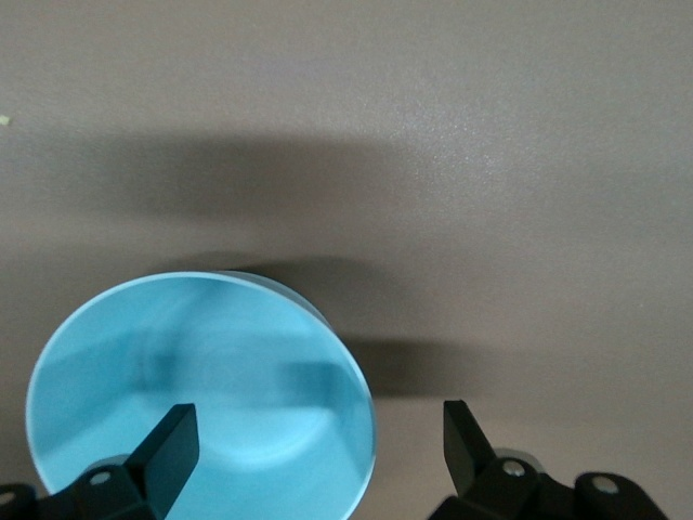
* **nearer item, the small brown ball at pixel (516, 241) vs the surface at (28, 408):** no small brown ball in view
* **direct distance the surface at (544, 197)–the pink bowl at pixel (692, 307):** can't see any pink bowl
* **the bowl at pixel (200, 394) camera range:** 19 cm
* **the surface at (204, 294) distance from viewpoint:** 18 cm
